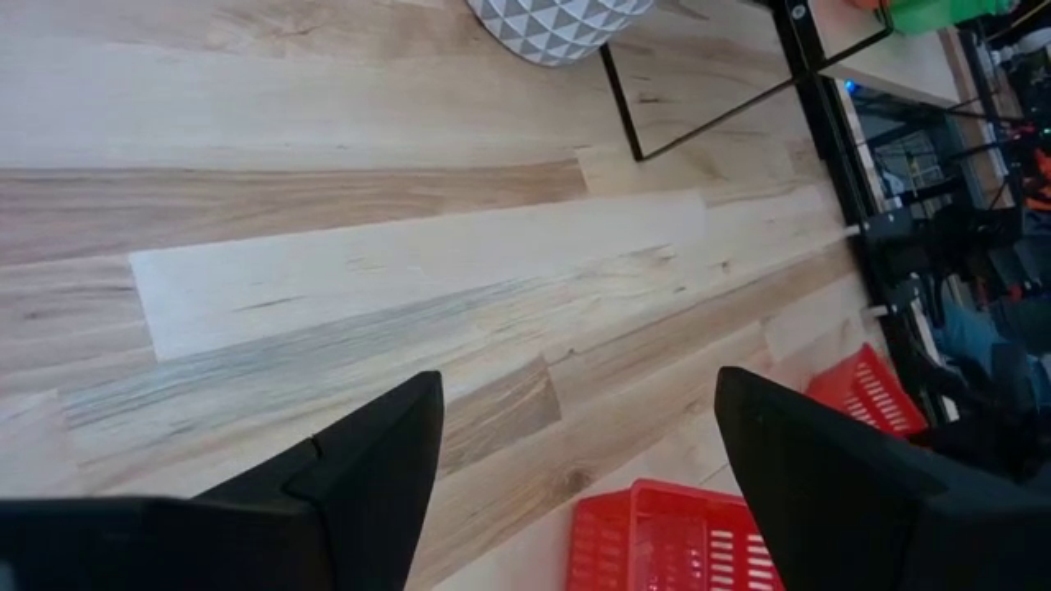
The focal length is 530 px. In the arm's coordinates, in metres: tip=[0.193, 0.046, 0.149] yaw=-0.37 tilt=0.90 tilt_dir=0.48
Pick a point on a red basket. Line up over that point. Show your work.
Red basket: at (665, 536)
Where the gripper would land: (313, 425)
Error right in the picture: about 0.233 m
Error up in the picture: about -0.064 m
Picture right, in the arm's axes = (cos(yaw), sin(yaw)) = (cos(-0.37), sin(-0.37)) = (0.932, -0.362)
Picture up, in the arm's axes = (-sin(yaw), cos(yaw)) = (0.362, 0.932)
Move = error right * picture right + error up * picture up = 0.233 * (0.932, -0.362) + (-0.064) * (0.362, 0.932) = (0.194, -0.144) m
Goal = tip + move = (0.193, 0.046) + (0.194, -0.144) = (0.387, -0.098) m
Length of the move = sqrt(0.194^2 + (-0.144)^2) = 0.242 m
Lined up before the move (within 0.02 m)? 0.242 >= 0.02, so no
